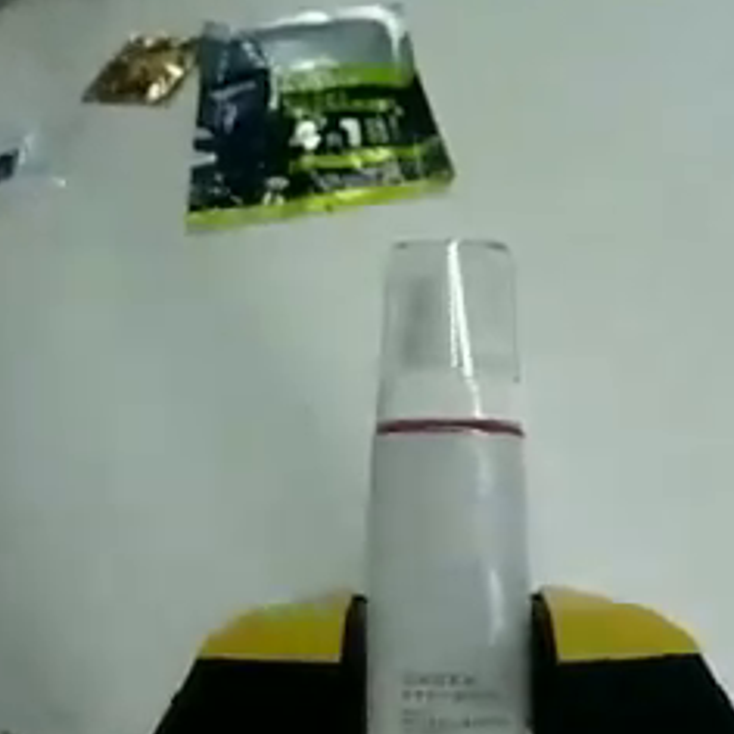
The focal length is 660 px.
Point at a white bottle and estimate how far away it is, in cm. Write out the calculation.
Pixel: (446, 555)
Endpoints: (365, 555), (527, 555)
Span in pixels = 527 - 365 = 162 px
Actual span ≈ 2.7 cm
Distance from the camera = focal length · actual span / span in pixels = 660 · 2.7 / 162 = 11.0 cm
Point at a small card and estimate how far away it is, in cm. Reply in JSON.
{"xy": [26, 163], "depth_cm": 29.0}
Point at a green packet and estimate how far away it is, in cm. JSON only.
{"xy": [315, 119], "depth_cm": 30.2}
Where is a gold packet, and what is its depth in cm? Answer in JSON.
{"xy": [141, 63], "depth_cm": 33.2}
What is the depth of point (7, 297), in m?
0.244
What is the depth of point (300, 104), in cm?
30.8
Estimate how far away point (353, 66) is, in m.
0.325
